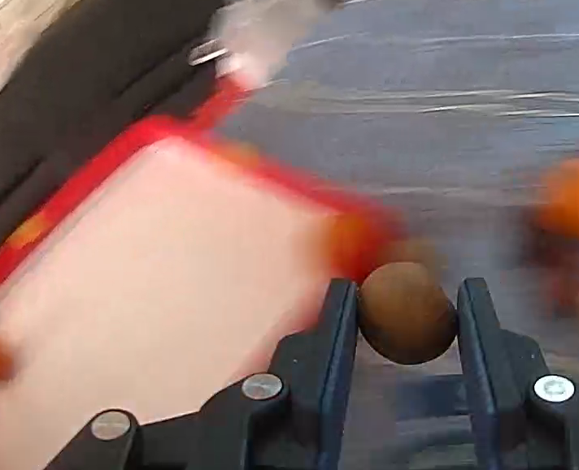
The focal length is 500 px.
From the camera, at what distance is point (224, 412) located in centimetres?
7.8

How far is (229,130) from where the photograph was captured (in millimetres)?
379

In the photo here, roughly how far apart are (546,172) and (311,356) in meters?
0.17

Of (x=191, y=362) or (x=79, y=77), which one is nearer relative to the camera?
(x=191, y=362)

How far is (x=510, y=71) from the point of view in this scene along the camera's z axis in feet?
0.88

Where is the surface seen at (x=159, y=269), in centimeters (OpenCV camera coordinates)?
(-7.7, 2.2, 28.9)

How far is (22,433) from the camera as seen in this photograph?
0.808 feet

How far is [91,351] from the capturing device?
0.876 ft

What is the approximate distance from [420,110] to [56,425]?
0.28 meters

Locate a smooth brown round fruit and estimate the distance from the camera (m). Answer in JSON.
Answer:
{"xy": [407, 314], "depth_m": 0.109}

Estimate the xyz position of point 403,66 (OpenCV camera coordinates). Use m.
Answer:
(0.077, -0.117, 0.327)

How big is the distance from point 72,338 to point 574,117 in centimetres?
30.8

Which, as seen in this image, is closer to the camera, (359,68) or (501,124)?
(501,124)

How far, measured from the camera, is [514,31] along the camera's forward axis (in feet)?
0.96

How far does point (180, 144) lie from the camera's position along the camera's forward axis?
36.0 centimetres

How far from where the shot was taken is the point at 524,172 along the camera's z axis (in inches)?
8.31

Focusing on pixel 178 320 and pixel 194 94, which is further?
pixel 194 94

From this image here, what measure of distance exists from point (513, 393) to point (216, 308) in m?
0.19
